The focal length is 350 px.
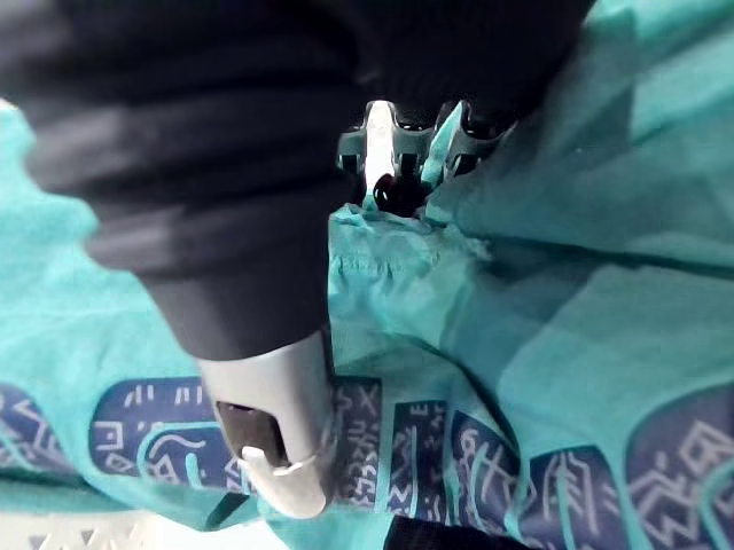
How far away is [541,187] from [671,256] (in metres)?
0.034

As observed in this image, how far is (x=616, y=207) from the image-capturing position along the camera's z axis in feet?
0.268

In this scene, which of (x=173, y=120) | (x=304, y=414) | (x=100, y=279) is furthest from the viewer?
(x=100, y=279)

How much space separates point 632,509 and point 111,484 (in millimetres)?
123

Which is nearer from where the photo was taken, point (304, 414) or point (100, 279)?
point (304, 414)

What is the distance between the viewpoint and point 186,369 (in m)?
0.090

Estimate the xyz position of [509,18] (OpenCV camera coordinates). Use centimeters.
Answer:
(2.7, -4.8, 6.1)

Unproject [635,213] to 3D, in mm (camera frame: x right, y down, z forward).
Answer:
(65, -17, 79)

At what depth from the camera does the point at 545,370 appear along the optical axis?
8.4cm

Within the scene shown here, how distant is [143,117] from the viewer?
0.135 feet

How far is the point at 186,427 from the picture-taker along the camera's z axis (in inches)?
3.37

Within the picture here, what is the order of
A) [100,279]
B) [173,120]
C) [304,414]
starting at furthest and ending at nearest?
[100,279]
[304,414]
[173,120]

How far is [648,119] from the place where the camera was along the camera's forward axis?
7.2 centimetres

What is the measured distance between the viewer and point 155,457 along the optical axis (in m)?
0.087

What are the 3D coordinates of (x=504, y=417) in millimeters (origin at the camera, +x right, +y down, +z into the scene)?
(37, 33, 86)

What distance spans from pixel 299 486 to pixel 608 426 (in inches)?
2.57

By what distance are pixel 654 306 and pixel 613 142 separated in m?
0.038

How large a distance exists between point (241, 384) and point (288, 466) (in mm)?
23

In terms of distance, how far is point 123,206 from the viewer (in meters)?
0.047

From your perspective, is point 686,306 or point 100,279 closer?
point 686,306

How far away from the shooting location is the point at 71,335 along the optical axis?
0.100 m
